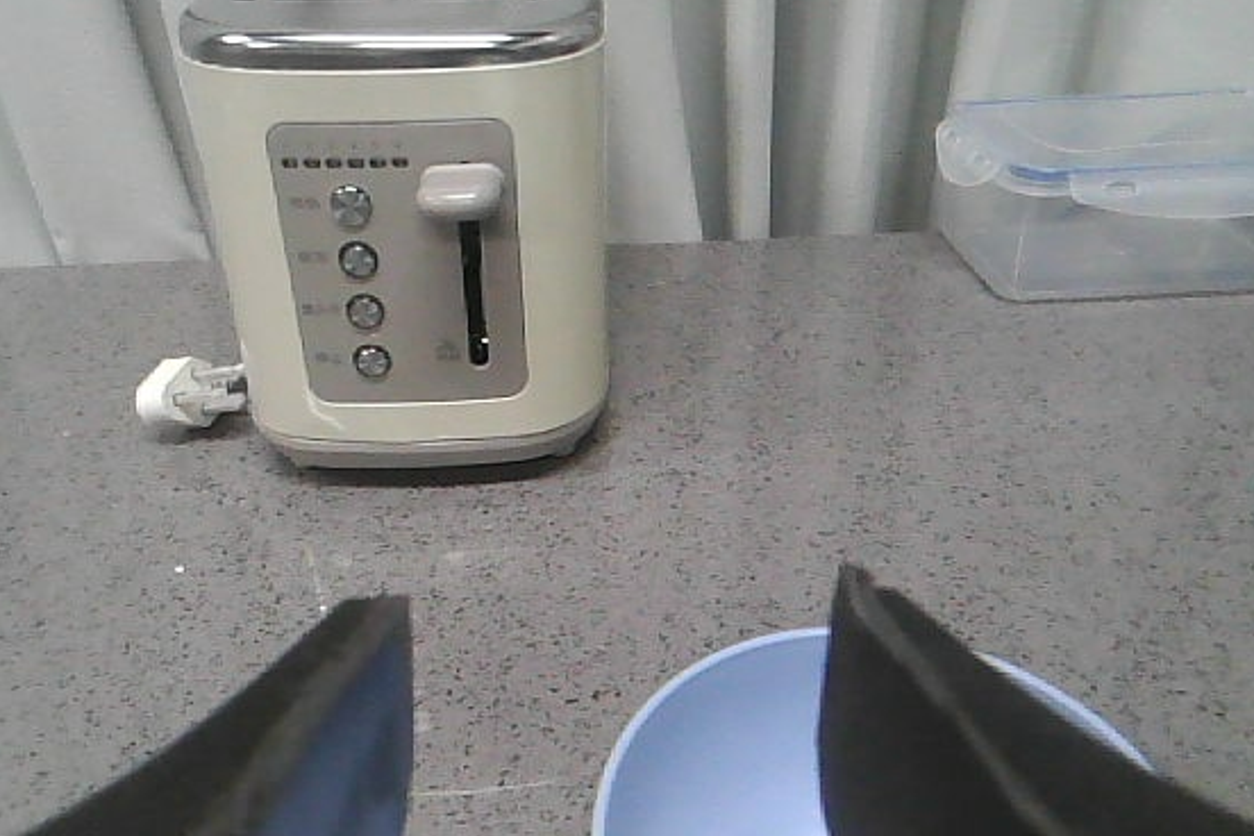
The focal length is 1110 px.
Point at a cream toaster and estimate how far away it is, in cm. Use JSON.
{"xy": [391, 85], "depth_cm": 36.8}
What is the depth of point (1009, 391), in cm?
52.0
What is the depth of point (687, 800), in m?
0.29
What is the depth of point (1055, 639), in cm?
37.9
